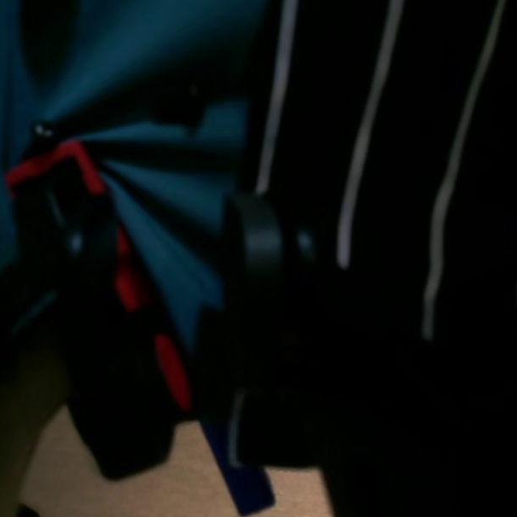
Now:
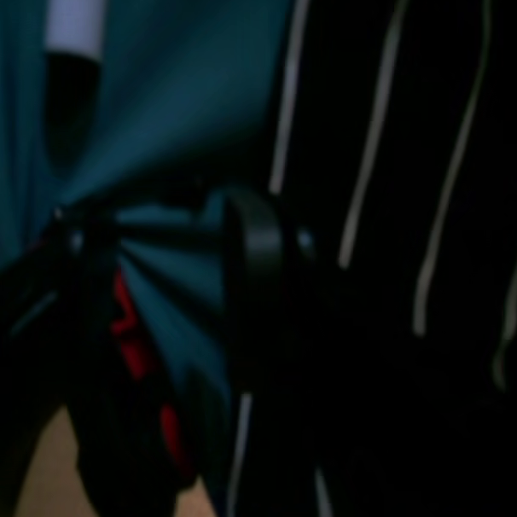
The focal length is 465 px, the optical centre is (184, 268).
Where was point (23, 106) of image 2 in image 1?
out of view
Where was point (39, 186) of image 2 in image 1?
[18, 102]
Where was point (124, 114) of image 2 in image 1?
[111, 17]
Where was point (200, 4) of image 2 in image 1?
out of view
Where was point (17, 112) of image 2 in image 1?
out of view
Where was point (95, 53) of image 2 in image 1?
out of view
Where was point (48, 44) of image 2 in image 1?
out of view
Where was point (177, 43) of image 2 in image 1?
out of view
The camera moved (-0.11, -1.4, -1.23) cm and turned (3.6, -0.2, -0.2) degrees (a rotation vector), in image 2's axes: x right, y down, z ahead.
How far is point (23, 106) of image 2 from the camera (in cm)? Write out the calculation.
Match in image 1: out of view, so can't triangulate
Estimated depth ≈ 15.0 cm
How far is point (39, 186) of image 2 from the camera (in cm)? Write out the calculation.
Match in image 1: (18, 102)
Lens distortion: small
With the camera's turn undone = (18, 102) rotated by (-3.6, 0.2, 0.2) degrees = (24, 134)
Parallax in y = 134 − 186 = -52 px
Pixels from centre = 134 − 268 = -134 px
Depth = (focal length × move down − pixels from centre × move ahead) / parallax = (465 × (-1.4) − (-134) × (-1.23)) / (-52) = (-651 − 164.82) / (-52) = -815.82 / (-52) = 15.7 cm
